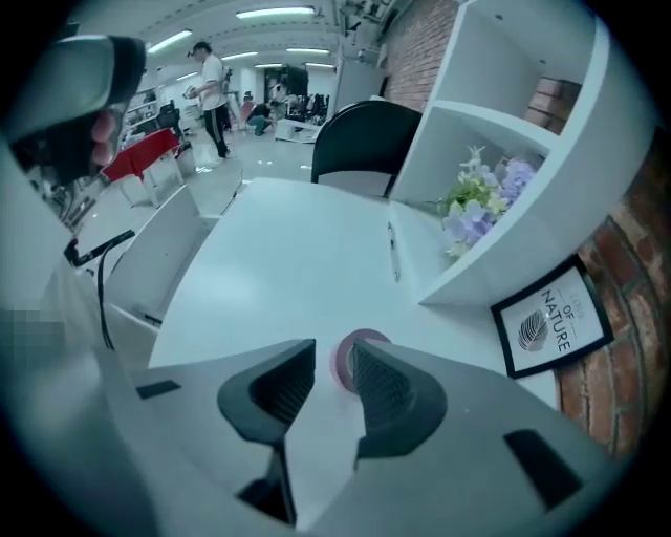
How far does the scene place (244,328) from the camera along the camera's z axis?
0.171 meters

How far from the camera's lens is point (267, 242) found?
0.826 feet

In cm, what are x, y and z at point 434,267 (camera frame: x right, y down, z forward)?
(18.7, 0.8, 26.2)

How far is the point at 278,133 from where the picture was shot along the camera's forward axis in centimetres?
276.9

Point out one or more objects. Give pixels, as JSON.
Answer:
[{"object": "flat round pink tape ring", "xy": [366, 337]}]

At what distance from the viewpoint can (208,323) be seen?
0.163m

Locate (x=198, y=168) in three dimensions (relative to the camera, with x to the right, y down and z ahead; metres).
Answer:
(-2.059, -1.460, 1.776)

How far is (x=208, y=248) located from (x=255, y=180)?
0.233 metres

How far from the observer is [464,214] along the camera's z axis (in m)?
0.148

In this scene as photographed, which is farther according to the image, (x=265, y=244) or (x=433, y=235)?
(x=433, y=235)

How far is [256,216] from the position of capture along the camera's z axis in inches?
11.17

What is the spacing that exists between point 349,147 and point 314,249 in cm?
27.1

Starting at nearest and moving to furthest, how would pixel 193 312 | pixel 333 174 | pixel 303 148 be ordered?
pixel 193 312, pixel 333 174, pixel 303 148

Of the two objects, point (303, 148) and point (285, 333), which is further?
point (303, 148)

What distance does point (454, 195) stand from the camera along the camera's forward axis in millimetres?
182

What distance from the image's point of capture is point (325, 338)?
18.2 centimetres

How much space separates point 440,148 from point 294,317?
424mm

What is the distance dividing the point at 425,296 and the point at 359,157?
13.89 inches
